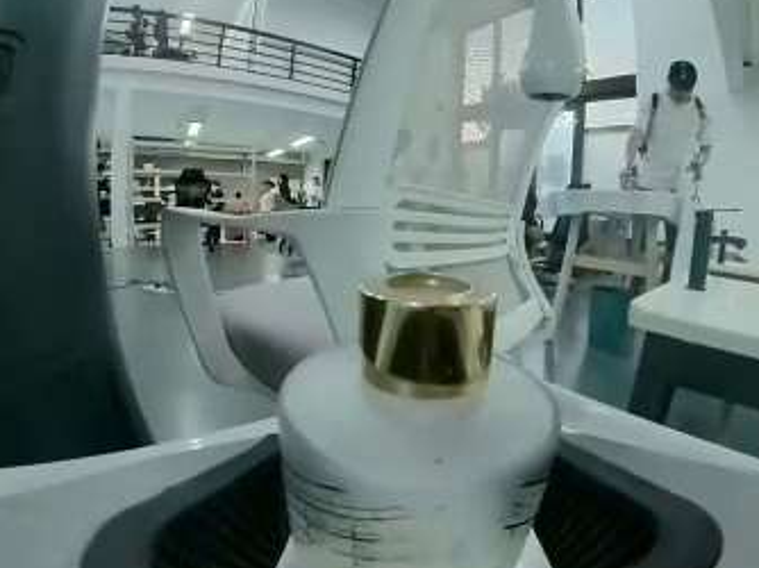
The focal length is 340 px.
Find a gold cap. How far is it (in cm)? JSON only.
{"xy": [428, 330], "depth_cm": 7.8}
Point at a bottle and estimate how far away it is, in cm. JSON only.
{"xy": [419, 446], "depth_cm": 7.2}
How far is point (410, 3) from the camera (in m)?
0.241
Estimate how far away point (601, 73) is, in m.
4.197
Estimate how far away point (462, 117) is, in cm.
36.3
